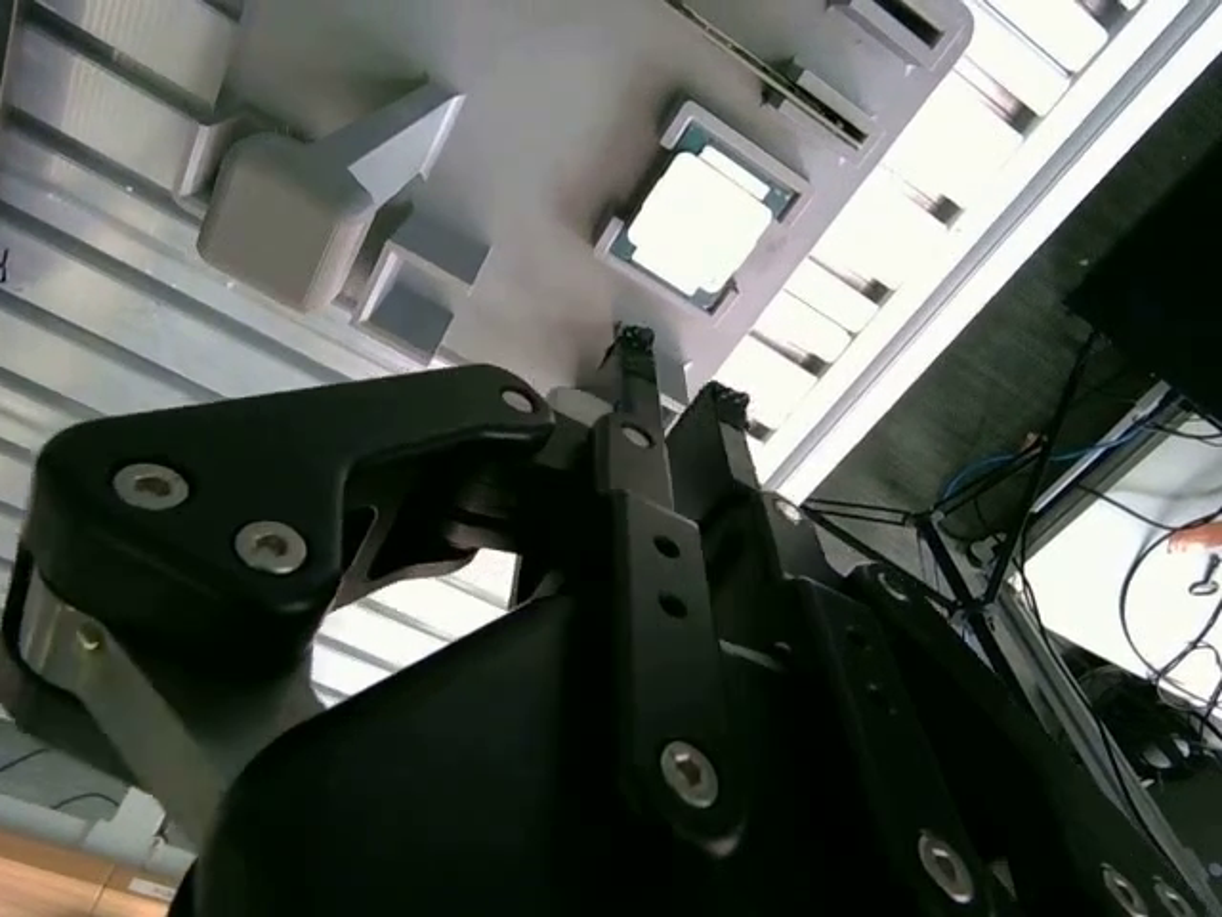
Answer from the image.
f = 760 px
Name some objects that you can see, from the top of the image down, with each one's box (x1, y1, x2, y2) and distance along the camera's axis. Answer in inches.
black monitor: [1067, 145, 1222, 420], 40.8 in
white square block: [626, 153, 773, 296], 11.0 in

